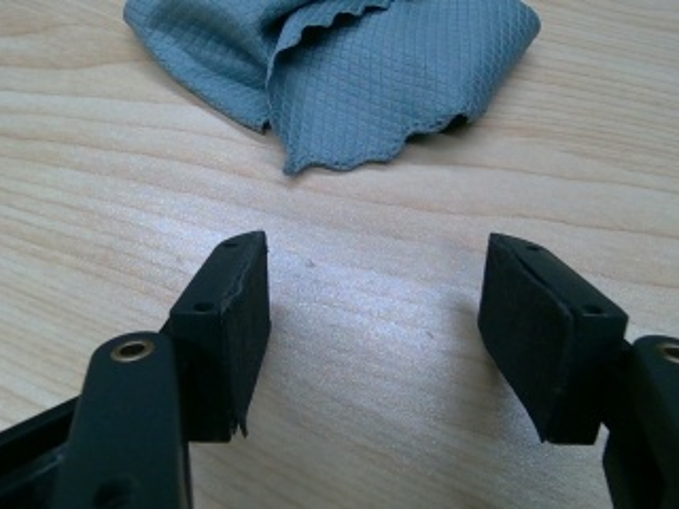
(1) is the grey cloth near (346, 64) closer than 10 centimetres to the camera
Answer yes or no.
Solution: no
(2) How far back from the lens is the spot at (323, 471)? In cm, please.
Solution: I'd estimate 9.1 centimetres.
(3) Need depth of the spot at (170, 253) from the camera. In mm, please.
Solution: 116 millimetres, roughly.
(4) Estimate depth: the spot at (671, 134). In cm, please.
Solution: 13.8 centimetres from the camera.
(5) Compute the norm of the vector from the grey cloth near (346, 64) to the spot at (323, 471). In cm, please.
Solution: Straight line: 10.9 centimetres.
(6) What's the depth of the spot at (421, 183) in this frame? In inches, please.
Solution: 5.0 inches, roughly.
